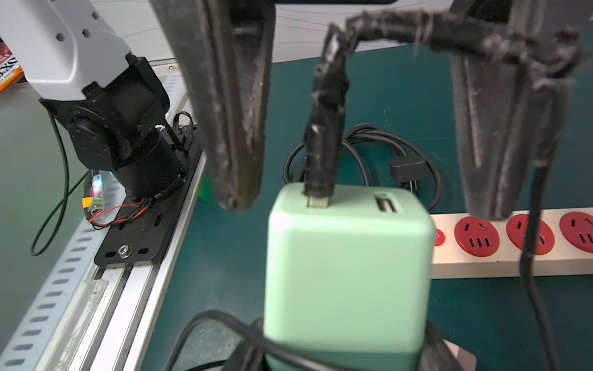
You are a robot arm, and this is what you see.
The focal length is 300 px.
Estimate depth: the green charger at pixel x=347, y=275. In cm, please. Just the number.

7.4

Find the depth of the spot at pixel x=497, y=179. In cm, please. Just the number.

7.5

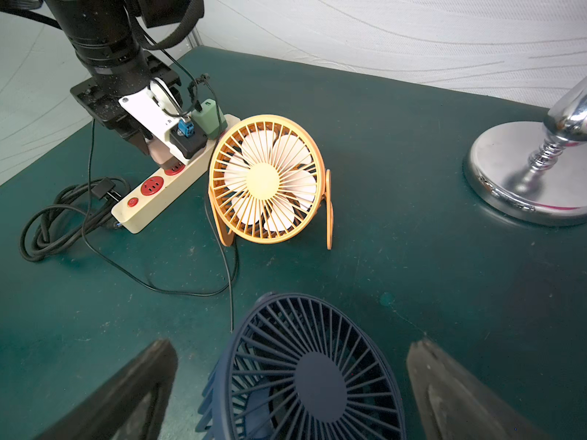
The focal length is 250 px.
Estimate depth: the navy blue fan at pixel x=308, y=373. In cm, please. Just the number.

16.3

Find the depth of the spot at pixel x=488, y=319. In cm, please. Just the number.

25.4

